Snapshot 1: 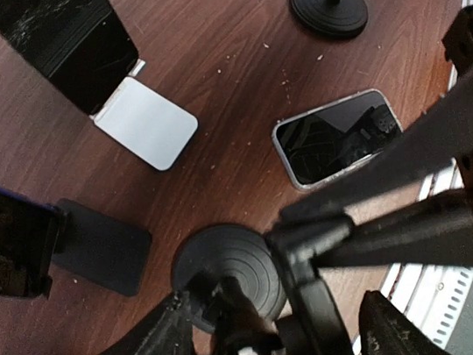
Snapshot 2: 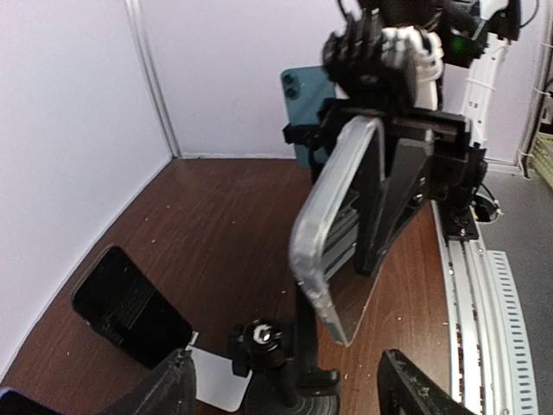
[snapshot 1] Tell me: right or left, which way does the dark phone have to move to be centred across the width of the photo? Left
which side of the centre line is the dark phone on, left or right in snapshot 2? Left
